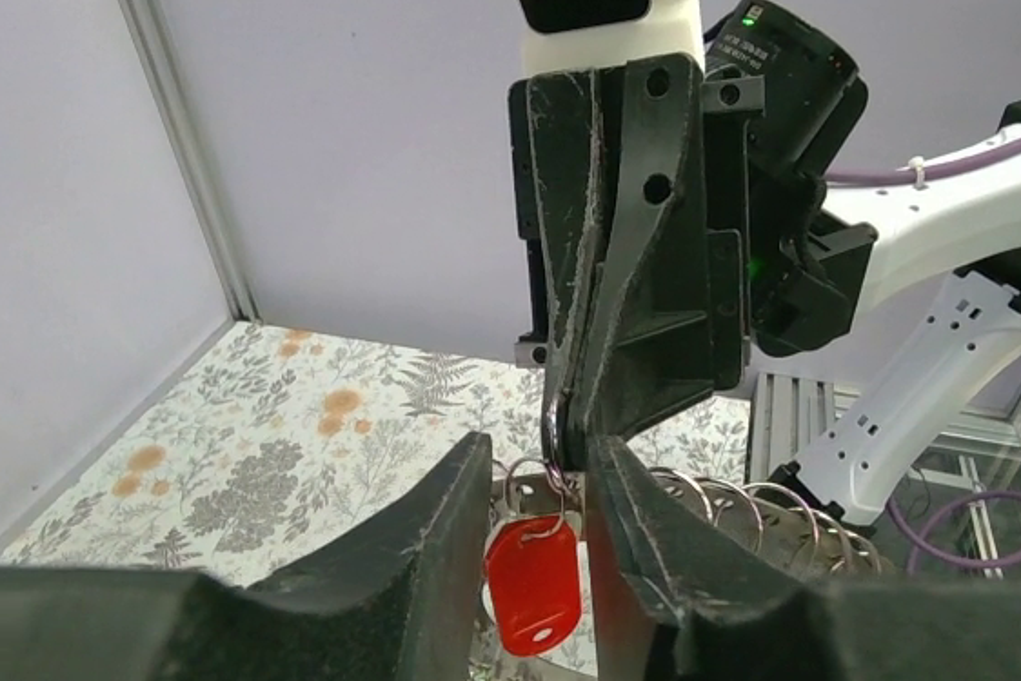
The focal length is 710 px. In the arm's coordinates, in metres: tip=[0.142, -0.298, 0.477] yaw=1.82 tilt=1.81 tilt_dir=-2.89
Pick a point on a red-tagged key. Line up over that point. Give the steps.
Red-tagged key: pixel (533, 571)
Where the gripper would land: (534, 506)
Gap right in the image ≈ 0.000 m
Gap up in the image ≈ -0.009 m
Image right, in the arm's axes = (cos(yaw), sin(yaw)) = (cos(1.82), sin(1.82)) = (-0.247, 0.969)
Image up, in the arm's axes = (-sin(yaw), cos(yaw)) = (-0.969, -0.247)
Move = gap right × image right + gap up × image up = 0.000 × (-0.247, 0.969) + (-0.009) × (-0.969, -0.247) = (0.009, 0.002) m
Goal = tip + move = (0.142, -0.298) + (0.009, 0.002) = (0.151, -0.296) m
Distance to move = √(0.009² + 0.002²) = 0.009 m
Lined up already (within 0.02 m)? 0.009 < 0.02, so yes
